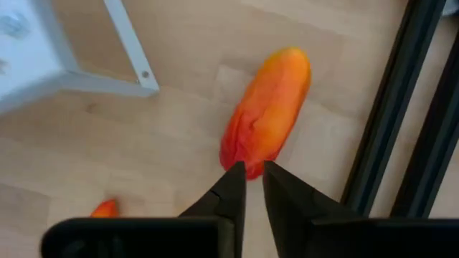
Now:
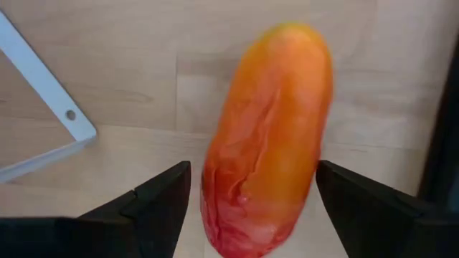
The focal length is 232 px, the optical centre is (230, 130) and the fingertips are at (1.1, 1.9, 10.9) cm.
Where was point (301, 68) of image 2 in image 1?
[295, 72]
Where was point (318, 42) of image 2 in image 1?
[305, 58]
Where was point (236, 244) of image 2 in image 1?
[244, 156]
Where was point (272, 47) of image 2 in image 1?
[282, 58]
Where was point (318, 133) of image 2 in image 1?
[298, 108]
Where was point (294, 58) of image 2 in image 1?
[292, 66]
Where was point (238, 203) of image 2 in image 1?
[252, 133]
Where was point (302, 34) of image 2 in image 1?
[299, 53]
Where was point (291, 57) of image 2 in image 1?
[291, 65]
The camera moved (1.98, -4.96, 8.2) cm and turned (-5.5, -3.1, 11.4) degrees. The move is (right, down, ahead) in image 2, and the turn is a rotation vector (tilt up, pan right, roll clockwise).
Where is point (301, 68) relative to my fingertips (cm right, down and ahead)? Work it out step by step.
Match in image 1: (295, 72)
Lens distortion: small
With the camera's turn undone = (295, 72) rotated by (5.5, 3.1, -11.4) degrees = (295, 33)
Shift in y = 33 - 68 = -35 px
Pixels from centre = 33 - 130 = -97 px
Depth = (focal length * move down - pixels from centre * move ahead) / shift = (232 * (-4.96) - (-97) * 8.2) / (-35) = (-1150.72 - (-795.4)) / (-35) = -355.32 / (-35) = 10.2 cm
Right of the camera = (x - centre x) * depth / focal length = (301 - 230) * 10.2 / 232 = 3.1 cm
Down from the camera = (y - centre y) * depth / focal length = (68 - 130) * 10.2 / 232 = -2.7 cm
Offset = (right, down, depth) - fingertips = (3.1, -2.7, 10.2) - (1.1, 1.9, 10.9) = (2.0, -4.6, -0.7) cm
Would the fingertips close on that exact spot? no
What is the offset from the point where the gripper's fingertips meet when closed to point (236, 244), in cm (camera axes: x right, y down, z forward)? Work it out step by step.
Match in image 1: (244, 156)
Lens distortion: small
With the camera's turn undone = (244, 156) rotated by (5.5, 3.1, -11.4) degrees = (259, 129)
Shift in y = 129 - 244 = -115 px
Pixels from centre = 129 - 130 = -1 px
Depth = (focal length * move down - pixels from centre * move ahead) / shift = (232 * (-4.96) - (-1) * 8.2) / (-115) = (-1150.72 - (-8.2)) / (-115) = -1142.52 / (-115) = 9.9 cm
Right of the camera = (x - centre x) * depth / focal length = (236 - 230) * 9.9 / 232 = 0.3 cm
Down from the camera = (y - centre y) * depth / focal length = (244 - 130) * 9.9 / 232 = 4.9 cm
Offset = (right, down, depth) - fingertips = (0.3, 4.9, 9.9) - (1.1, 1.9, 10.9) = (-0.8, 3.0, -1.0) cm
Would the fingertips close on that exact spot? no
